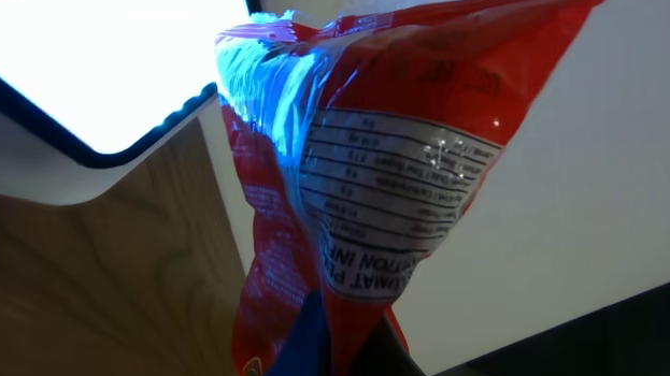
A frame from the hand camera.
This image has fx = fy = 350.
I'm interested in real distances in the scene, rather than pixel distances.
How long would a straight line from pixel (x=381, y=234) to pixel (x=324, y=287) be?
That's roughly 1.6 cm.
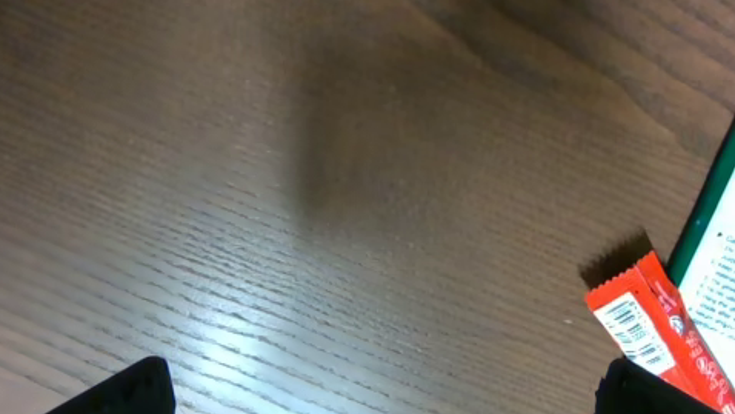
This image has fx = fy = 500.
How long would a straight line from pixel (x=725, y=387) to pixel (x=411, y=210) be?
That's roughly 14.1 cm.
